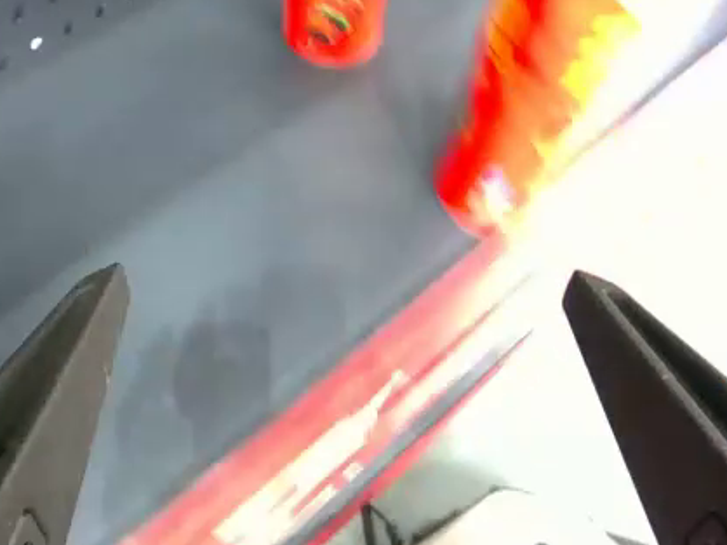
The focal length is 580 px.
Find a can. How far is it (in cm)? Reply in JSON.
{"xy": [333, 16], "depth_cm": 35.5}
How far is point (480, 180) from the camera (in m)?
0.313
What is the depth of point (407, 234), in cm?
33.9
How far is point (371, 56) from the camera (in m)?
0.392
